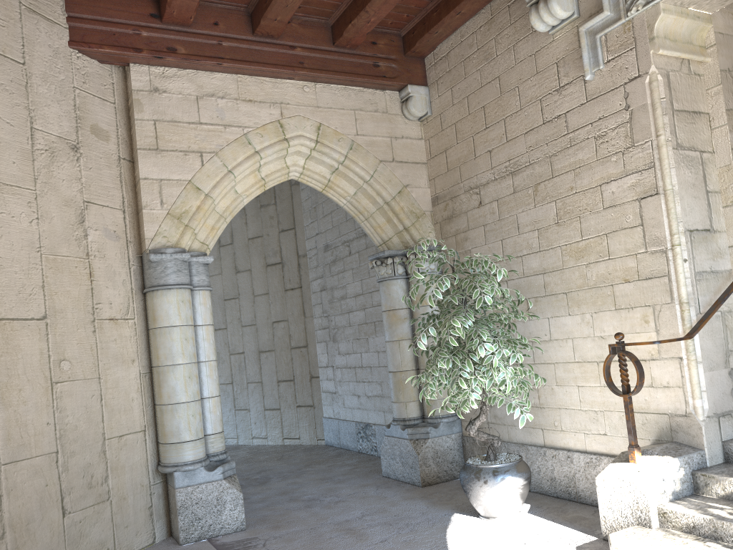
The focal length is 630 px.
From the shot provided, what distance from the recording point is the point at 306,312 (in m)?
7.11

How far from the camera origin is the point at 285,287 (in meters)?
7.27

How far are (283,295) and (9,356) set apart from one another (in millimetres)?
4326

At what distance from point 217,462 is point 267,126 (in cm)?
224

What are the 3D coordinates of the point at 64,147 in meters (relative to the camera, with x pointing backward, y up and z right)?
(-3.52, 0.87, -1.68)

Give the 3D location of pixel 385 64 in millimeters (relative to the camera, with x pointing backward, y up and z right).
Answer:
(-4654, 1759, 139)

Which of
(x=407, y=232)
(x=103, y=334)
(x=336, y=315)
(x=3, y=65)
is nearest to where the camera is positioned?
(x=3, y=65)

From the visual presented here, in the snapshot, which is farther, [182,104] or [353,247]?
[353,247]

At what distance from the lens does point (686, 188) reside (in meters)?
3.12

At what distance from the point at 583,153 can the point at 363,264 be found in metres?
2.74

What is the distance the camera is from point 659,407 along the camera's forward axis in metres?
3.20

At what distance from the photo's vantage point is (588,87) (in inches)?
136

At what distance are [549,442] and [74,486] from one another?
8.93ft

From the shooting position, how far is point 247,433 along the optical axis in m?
7.63

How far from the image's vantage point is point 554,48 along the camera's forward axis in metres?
3.66

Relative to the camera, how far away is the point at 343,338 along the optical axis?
6.41 m

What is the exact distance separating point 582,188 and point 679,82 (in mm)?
694

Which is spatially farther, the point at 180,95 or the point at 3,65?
the point at 180,95

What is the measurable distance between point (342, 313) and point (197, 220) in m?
2.59

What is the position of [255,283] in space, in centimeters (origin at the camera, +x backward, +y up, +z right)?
(-754, 24, -132)

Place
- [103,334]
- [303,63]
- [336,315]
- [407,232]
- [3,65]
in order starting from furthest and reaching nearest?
1. [336,315]
2. [407,232]
3. [303,63]
4. [103,334]
5. [3,65]

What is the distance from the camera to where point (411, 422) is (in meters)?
4.70

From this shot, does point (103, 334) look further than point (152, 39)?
No
